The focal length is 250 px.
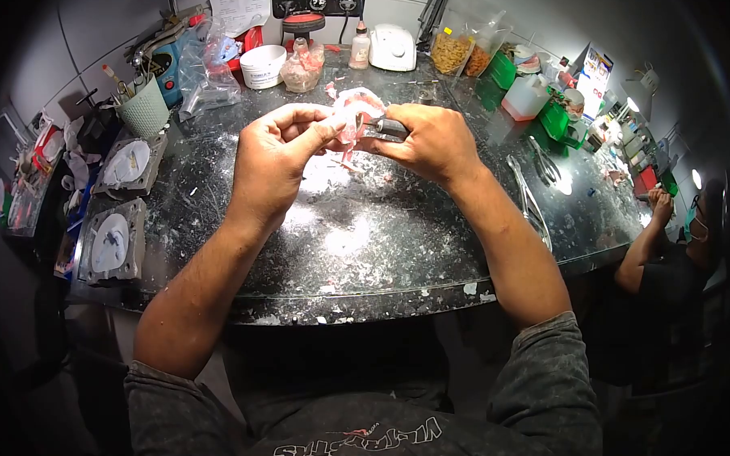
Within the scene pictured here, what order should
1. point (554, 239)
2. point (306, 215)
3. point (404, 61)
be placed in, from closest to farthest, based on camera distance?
point (306, 215) < point (554, 239) < point (404, 61)

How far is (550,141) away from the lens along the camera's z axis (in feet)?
1.587

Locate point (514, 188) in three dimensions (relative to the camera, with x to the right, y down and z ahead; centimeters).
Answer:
(27.0, -7.1, 38.6)

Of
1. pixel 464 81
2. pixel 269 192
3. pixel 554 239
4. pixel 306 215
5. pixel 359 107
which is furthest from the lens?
pixel 464 81

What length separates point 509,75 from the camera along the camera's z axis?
0.487 metres

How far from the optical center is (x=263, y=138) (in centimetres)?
18.8

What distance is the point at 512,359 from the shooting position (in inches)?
9.32

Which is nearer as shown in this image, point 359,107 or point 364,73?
point 359,107

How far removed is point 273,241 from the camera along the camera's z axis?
0.936ft

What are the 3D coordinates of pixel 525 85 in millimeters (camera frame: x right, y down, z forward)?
(366, -324, 409)

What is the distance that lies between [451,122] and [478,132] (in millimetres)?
227

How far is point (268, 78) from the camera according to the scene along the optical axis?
37.9 cm

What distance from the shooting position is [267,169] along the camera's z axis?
0.181 meters

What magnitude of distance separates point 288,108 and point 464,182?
0.649 feet

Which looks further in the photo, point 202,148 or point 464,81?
point 464,81

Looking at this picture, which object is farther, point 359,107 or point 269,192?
point 359,107

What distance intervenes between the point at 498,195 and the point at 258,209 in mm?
246

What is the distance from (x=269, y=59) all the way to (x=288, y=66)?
0.050 metres

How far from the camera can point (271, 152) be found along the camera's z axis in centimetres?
18.3

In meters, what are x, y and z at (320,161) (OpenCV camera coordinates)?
(-0.062, -0.093, 0.335)

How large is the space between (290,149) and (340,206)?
140 mm

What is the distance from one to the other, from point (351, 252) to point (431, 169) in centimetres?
13.4

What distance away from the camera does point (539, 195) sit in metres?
0.386
